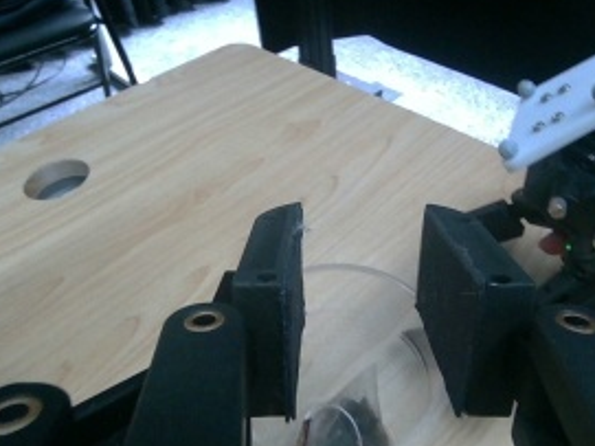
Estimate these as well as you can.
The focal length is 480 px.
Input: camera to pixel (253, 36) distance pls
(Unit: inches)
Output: It's about 80.1 in away.
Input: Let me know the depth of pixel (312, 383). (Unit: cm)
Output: 23.8 cm or so.
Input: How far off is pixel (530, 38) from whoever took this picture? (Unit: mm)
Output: Pixel (530, 38) sits about 1100 mm away.
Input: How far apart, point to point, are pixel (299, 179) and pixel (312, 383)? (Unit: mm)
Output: My estimate is 162 mm.
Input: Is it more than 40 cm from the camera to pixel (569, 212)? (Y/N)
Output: N
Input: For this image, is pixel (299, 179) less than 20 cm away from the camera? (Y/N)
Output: N
